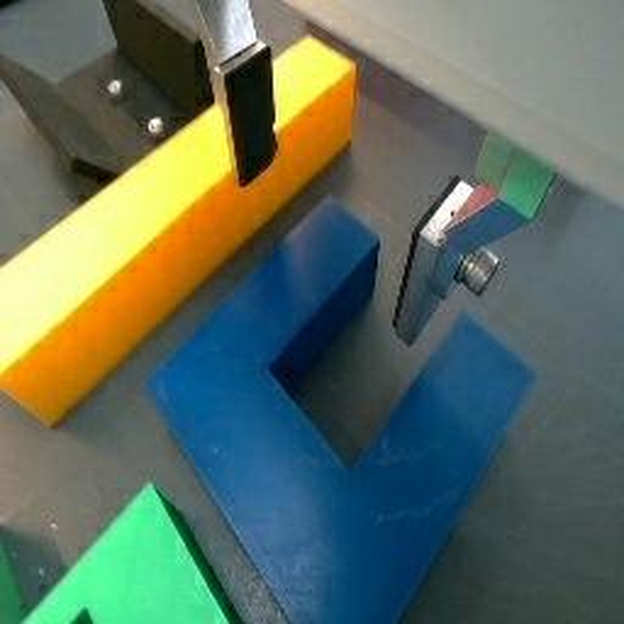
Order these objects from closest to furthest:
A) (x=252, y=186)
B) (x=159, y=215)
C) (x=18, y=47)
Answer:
(x=159, y=215) < (x=252, y=186) < (x=18, y=47)

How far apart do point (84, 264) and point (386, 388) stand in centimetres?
13.3

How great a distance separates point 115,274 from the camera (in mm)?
155

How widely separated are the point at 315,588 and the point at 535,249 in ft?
0.55

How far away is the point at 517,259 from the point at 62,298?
209 millimetres

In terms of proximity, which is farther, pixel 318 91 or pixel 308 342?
pixel 318 91

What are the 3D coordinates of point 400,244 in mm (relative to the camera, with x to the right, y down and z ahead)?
(50, -26, 200)

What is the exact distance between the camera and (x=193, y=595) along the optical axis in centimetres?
10.9

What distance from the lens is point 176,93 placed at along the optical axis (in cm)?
24.5

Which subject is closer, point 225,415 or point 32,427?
point 225,415

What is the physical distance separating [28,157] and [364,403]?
250 mm

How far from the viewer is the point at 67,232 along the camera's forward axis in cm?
16.4

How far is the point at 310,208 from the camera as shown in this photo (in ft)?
0.70

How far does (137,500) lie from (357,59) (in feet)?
0.85

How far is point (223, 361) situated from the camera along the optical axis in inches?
5.55

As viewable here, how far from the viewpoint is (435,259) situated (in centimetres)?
11.3

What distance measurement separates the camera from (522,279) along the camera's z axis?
187mm

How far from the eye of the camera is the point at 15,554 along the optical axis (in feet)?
0.47

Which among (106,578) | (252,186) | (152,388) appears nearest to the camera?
(106,578)

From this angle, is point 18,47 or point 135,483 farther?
point 18,47

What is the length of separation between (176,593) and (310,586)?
0.04 m

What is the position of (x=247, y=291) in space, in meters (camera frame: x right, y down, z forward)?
(-0.023, -0.006, 0.155)

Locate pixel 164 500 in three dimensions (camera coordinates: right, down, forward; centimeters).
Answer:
(-4.8, 4.8, 12.8)
